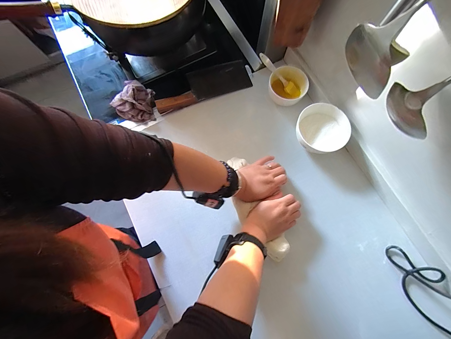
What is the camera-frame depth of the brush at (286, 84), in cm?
58.5
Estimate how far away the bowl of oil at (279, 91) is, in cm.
59.2
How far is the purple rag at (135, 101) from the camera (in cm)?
59.1
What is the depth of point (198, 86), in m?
0.598
